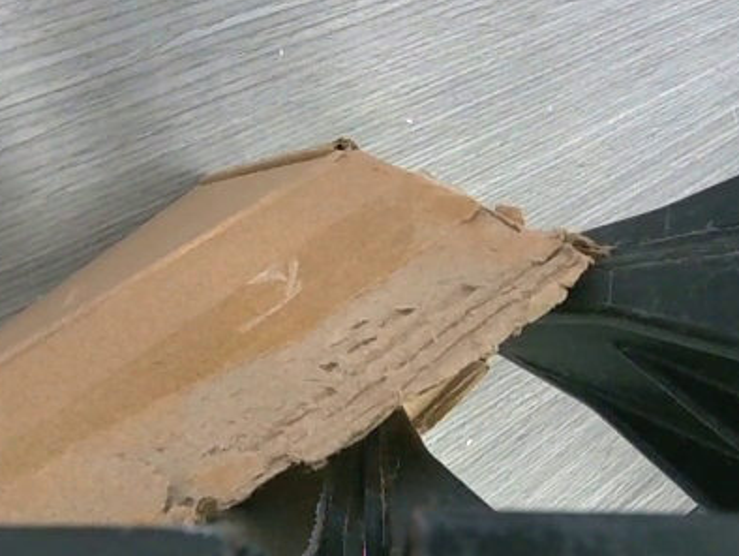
point (573, 64) ↔ the paper box @ (209, 355) distance - 25.3 cm.
nearer the camera, point (244, 384) or point (160, 92) - Point (244, 384).
depth to point (254, 446) - 9.2 cm.
greater camera distance (the paper box @ (209, 355), point (573, 64)) - Point (573, 64).
